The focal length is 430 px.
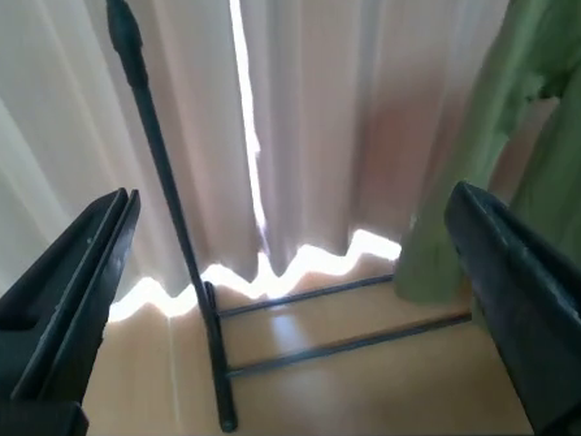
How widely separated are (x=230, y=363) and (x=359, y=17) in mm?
831

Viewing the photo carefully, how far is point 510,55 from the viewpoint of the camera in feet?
1.903

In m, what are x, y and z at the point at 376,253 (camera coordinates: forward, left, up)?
(1.253, -0.244, -0.101)

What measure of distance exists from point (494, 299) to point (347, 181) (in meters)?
0.859

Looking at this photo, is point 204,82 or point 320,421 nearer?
point 204,82

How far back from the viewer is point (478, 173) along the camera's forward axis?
2.291ft

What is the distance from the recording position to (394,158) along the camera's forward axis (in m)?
1.000

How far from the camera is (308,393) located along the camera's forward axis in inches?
40.21

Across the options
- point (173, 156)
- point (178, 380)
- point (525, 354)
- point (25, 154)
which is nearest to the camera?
point (525, 354)

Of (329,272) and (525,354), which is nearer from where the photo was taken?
(525,354)

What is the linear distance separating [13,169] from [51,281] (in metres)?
0.724

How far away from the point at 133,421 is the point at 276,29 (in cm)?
92.0

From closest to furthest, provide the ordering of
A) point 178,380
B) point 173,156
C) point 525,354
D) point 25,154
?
point 525,354 < point 25,154 < point 173,156 < point 178,380

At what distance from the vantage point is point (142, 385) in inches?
41.11

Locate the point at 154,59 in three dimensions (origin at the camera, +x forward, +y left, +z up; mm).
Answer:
(687, 227, 263)

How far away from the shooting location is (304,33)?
2.372 ft

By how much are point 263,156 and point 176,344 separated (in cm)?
57.8

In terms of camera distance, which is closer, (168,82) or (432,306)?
(168,82)

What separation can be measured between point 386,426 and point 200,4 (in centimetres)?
92.2

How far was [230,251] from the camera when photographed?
1095mm

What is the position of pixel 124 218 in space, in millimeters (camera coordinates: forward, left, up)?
(177, 71, 0)

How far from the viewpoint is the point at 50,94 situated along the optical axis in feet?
2.096

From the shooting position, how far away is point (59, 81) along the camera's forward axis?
25.06 inches
